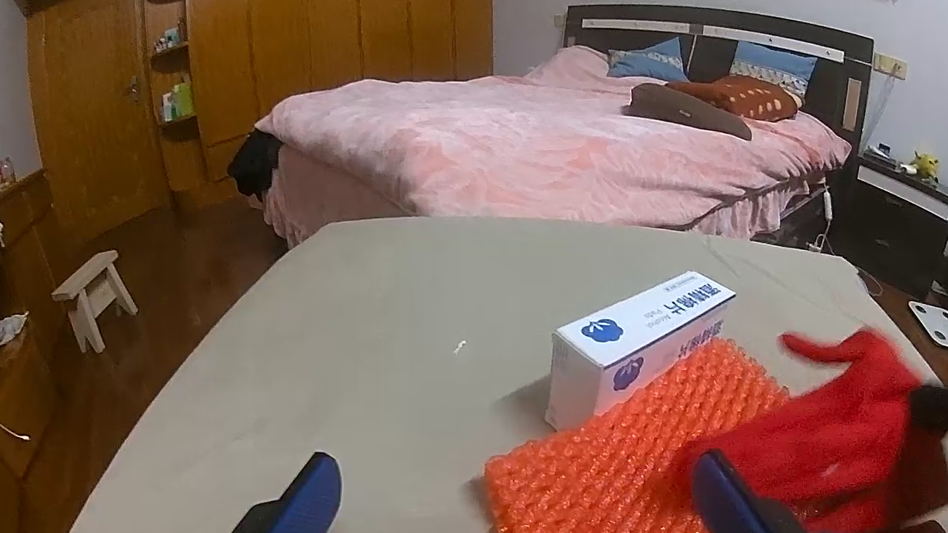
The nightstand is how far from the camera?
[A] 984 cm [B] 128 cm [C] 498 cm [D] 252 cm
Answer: [B] 128 cm
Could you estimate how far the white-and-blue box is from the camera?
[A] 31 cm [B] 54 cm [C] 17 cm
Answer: [C] 17 cm
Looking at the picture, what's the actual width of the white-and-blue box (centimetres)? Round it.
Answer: 4 cm
